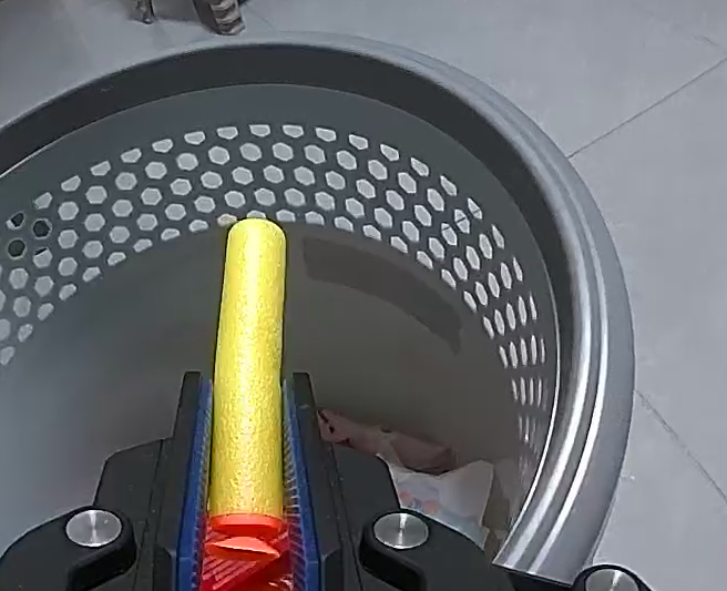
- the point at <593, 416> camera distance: 0.131 m
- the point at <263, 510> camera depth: 0.106 m
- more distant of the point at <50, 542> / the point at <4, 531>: The point at <4, 531>
